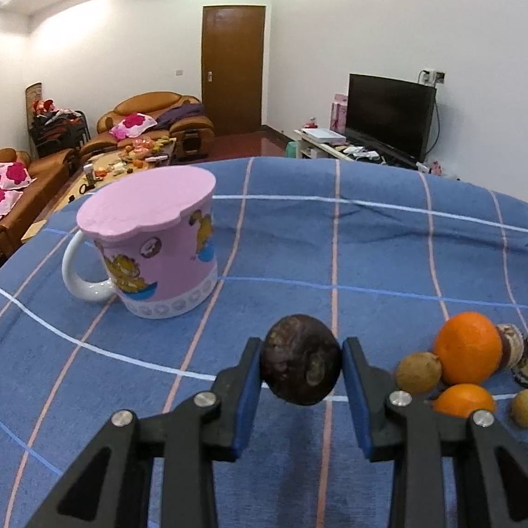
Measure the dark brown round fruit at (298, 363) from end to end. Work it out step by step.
Actual size ≈ 3.5 cm
Edges: (281, 398), (320, 320)
Size in the image = √((320 − 281)² + (398 − 320)²) = 87 px
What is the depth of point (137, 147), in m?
1.542
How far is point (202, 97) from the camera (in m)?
3.234
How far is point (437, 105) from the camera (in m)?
1.258
